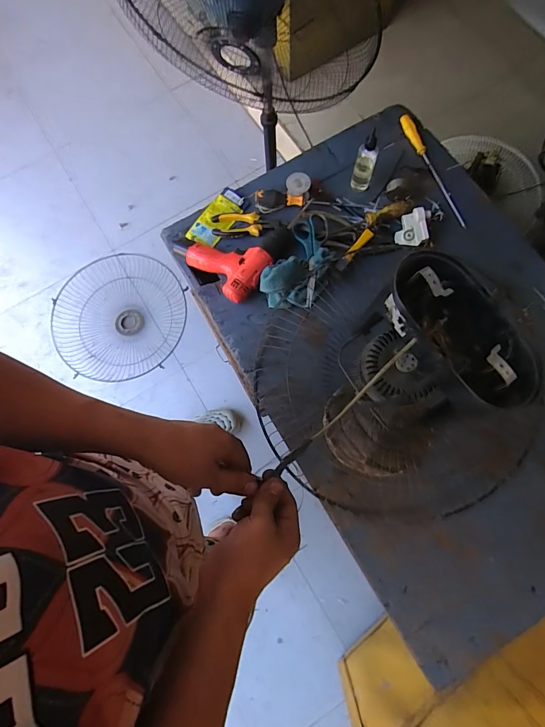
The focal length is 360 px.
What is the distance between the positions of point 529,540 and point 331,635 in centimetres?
85.1

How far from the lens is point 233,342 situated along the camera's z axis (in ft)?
2.45

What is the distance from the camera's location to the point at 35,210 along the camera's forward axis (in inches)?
66.80

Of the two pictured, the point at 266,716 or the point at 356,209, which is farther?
the point at 266,716

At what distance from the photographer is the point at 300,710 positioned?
1.17 meters

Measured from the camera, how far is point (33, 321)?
1.49m

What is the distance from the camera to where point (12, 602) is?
7.85 inches

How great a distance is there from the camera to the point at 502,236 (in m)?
0.77

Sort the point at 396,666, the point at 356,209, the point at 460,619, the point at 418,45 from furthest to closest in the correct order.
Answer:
the point at 418,45, the point at 396,666, the point at 356,209, the point at 460,619

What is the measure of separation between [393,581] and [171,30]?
3.833 feet

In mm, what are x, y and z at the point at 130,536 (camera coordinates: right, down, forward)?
(-122, 149, 311)

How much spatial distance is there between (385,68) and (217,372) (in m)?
1.32

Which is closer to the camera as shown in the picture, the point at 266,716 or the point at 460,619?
the point at 460,619

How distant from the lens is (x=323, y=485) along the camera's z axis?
2.168 ft

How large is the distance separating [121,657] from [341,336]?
535mm

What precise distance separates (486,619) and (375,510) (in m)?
0.24

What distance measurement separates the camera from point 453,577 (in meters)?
0.63

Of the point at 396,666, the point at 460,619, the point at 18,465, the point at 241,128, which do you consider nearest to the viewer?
the point at 18,465

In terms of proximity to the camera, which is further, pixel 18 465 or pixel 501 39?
pixel 501 39

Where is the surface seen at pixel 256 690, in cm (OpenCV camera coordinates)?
(-5.2, 107.2, 118.3)

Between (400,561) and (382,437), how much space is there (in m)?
0.22

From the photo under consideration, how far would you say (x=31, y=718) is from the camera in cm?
18.8

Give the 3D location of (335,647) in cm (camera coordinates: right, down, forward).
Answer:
(20.7, 92.7, 117.7)
